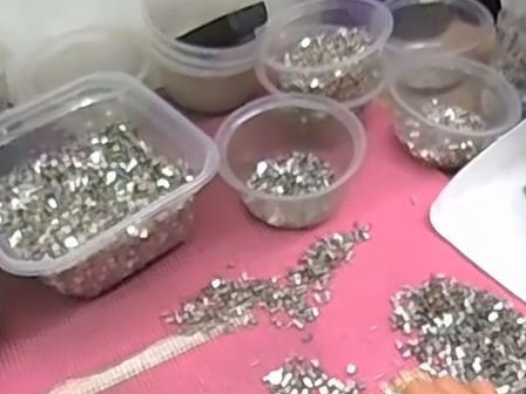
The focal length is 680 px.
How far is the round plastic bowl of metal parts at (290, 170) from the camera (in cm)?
56.1
